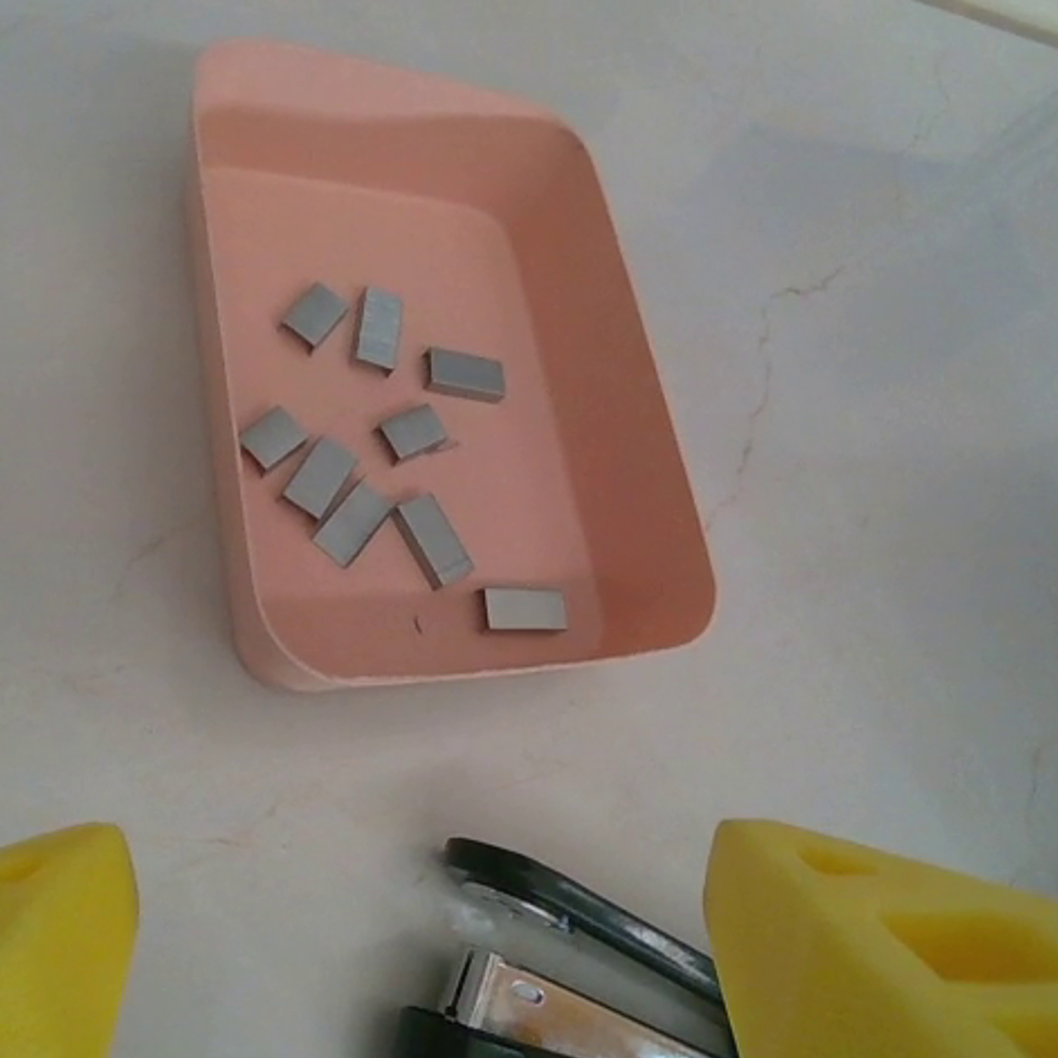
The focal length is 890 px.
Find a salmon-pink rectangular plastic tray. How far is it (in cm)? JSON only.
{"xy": [347, 174], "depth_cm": 28.6}
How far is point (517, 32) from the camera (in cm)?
36.4
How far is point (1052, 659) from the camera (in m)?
0.367
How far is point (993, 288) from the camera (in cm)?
46.1
